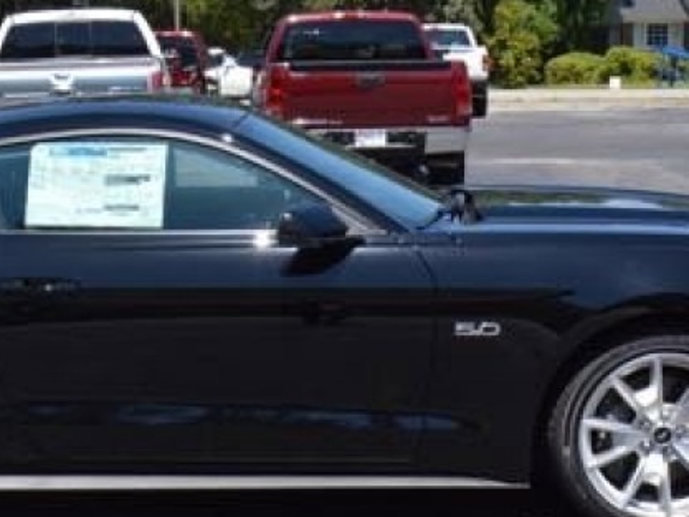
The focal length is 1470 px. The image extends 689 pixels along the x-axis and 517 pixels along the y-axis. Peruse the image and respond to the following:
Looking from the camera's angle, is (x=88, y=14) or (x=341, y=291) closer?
(x=341, y=291)

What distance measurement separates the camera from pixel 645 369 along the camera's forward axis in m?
4.84

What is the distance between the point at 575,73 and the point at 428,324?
4989 cm

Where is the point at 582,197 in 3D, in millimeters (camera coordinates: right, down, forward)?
(918, -235, 5786)

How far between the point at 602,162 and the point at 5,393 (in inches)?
561

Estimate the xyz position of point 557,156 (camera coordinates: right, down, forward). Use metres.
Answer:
(2.78, -1.34, 19.56)

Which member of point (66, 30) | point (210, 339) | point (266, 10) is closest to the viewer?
point (210, 339)

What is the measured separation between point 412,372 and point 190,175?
0.98 m

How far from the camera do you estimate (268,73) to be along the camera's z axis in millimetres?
13642

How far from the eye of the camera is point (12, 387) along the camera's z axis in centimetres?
469

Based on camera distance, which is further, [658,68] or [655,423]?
[658,68]

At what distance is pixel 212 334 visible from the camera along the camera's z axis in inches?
185

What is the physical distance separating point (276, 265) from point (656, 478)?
4.61 feet

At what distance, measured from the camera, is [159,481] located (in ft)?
15.5

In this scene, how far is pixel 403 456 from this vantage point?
4755 mm

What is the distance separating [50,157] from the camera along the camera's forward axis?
489cm

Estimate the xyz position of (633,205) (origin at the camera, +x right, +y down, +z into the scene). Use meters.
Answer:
(1.07, -0.19, 5.54)

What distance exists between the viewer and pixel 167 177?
4868 mm

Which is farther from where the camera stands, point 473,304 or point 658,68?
point 658,68

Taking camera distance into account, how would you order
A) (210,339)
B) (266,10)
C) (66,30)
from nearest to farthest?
(210,339)
(66,30)
(266,10)

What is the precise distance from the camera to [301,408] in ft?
15.5

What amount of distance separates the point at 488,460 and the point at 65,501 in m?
1.60

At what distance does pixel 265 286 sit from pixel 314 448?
545 millimetres
